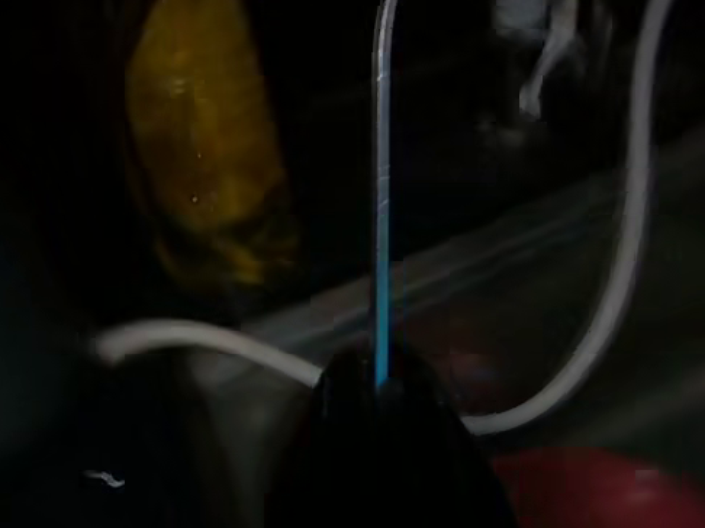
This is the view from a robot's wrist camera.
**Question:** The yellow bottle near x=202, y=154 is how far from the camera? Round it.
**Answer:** 0.30 meters

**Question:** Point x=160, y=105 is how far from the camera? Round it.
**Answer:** 0.28 meters

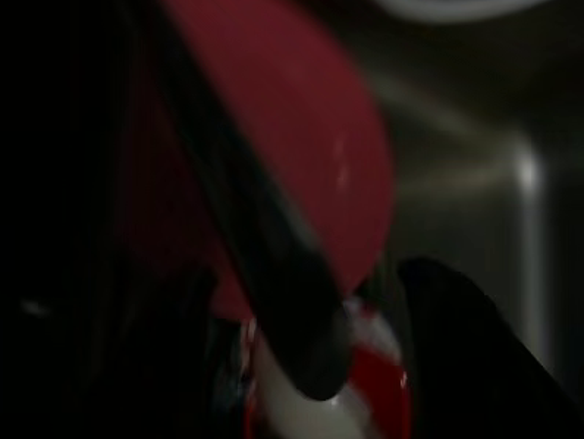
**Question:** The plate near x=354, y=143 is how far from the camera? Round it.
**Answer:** 0.37 meters

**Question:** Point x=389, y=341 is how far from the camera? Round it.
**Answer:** 0.36 meters

